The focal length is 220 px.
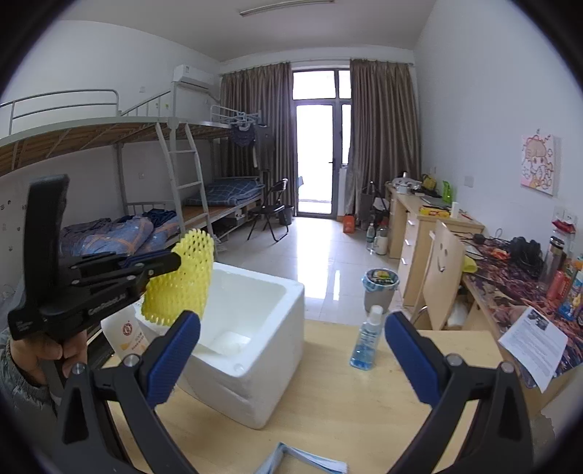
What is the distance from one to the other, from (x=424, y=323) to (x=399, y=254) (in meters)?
1.30

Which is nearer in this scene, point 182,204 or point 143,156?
point 143,156

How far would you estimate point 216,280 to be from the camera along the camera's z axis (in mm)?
356

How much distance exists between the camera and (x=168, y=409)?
0.25 meters

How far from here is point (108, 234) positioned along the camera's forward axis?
1179 mm

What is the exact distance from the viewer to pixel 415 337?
0.266 ft

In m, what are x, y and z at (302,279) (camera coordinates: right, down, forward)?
(0.099, 0.283, 2.030)

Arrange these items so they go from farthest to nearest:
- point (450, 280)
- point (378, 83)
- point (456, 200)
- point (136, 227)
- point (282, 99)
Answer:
point (282, 99), point (378, 83), point (456, 200), point (136, 227), point (450, 280)

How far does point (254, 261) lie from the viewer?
2.33 m

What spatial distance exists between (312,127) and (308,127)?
6.8 cm

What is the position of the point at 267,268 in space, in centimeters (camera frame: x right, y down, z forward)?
(-24.8, 19.7, 221.9)

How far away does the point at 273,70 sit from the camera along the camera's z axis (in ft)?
9.34

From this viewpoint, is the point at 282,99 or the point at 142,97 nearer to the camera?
the point at 142,97

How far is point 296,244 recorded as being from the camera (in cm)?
276.7

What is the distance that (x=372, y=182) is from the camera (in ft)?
9.34

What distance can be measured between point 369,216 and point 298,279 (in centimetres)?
157.4

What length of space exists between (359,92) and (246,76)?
194.4 centimetres
